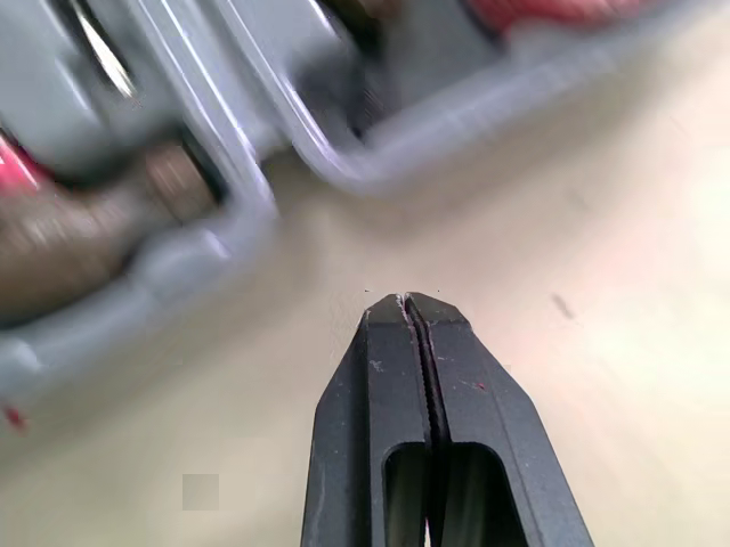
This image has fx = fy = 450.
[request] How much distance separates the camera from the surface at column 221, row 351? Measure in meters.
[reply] 0.105 meters.
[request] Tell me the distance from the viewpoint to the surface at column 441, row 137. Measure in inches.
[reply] 3.7 inches.
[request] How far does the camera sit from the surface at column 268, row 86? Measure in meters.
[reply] 0.092 meters.
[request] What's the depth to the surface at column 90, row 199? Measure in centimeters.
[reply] 9.4 centimeters.
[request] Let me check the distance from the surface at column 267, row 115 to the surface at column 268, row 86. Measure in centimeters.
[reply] 0.6 centimeters.
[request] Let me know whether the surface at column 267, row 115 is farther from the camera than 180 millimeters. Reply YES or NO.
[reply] NO.
